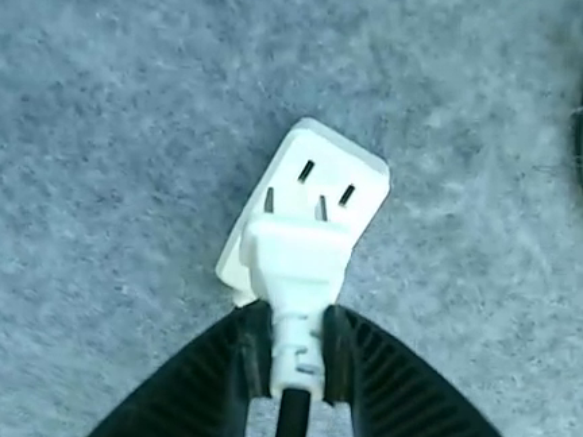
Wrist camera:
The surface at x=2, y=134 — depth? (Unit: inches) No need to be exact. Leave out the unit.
7

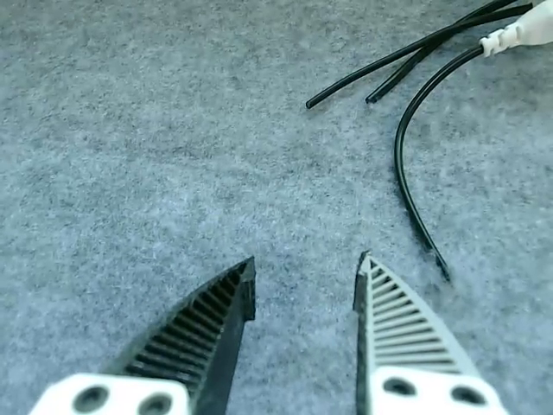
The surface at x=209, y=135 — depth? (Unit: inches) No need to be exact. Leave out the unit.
8

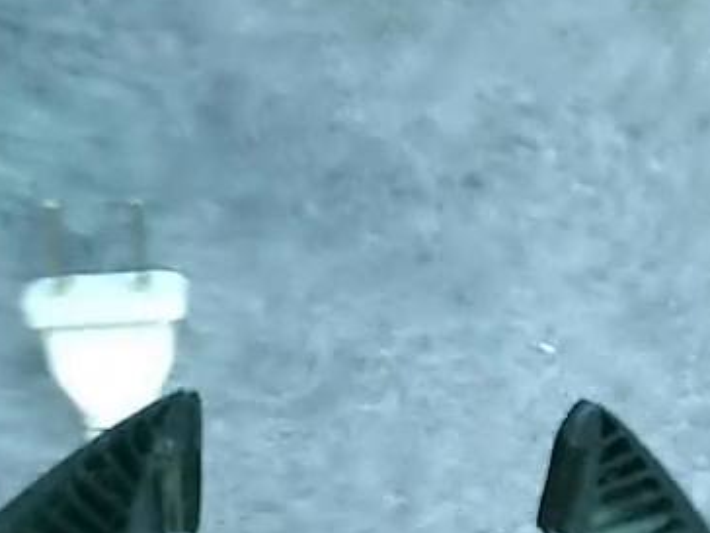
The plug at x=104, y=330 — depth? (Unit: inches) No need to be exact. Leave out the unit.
5

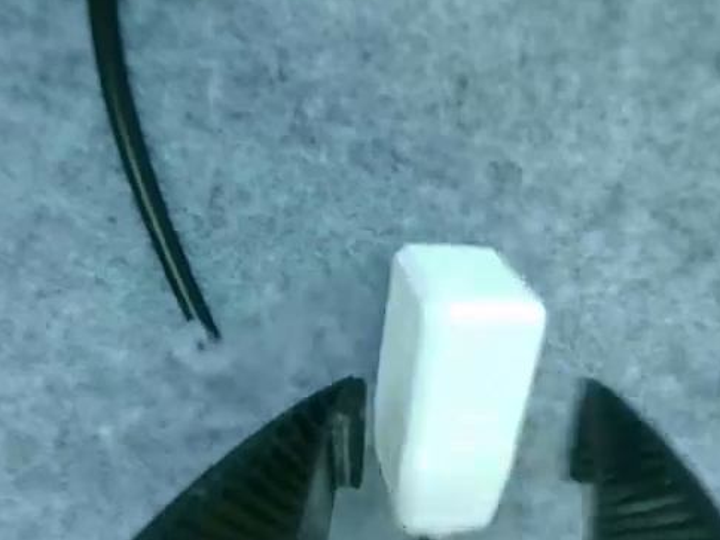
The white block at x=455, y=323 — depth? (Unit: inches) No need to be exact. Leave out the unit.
4

